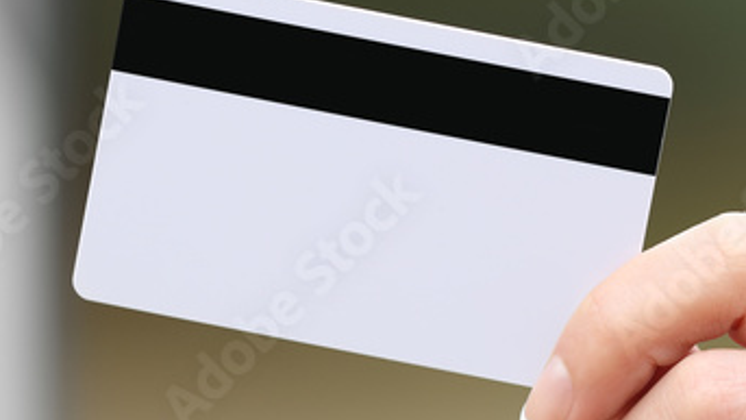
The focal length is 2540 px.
1. What's the range from the camera to the credit card at (364,175)?
38.6 centimetres
2. Estimate the distance from the camera to the black magnetic stripe.
38.3 centimetres
3. What is the distance between the camera and the point at (1,251)?
67.1 centimetres
4. distance camera the point at (277,227)
38.9 centimetres
5. the depth at the point at (423,55)?
38.1 centimetres
